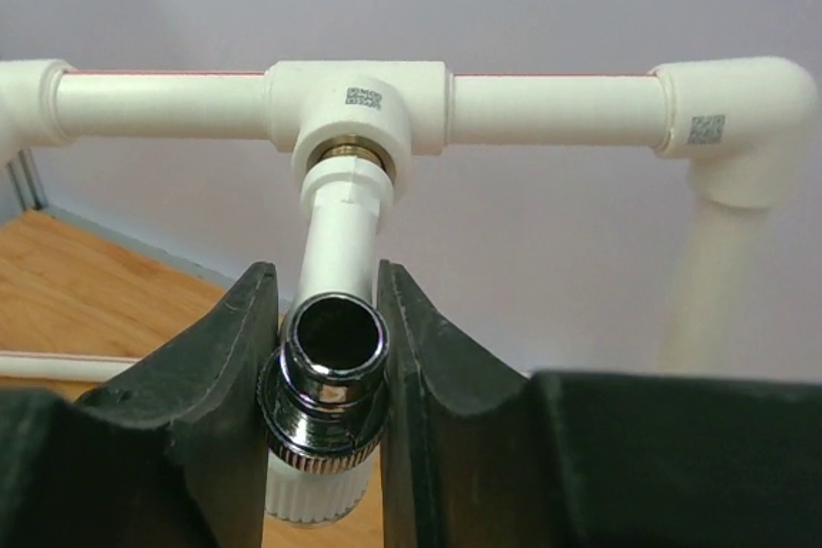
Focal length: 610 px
The white pipe at pixel (515, 109) — how wide is it in reality? (in inches) 0.9 inches
Report the depth value at the white pipe at pixel (515, 109). (in inches) 7.7 inches
What is the maximum extent of the white pipe at pixel (515, 109)? (in inches) 2.6 inches
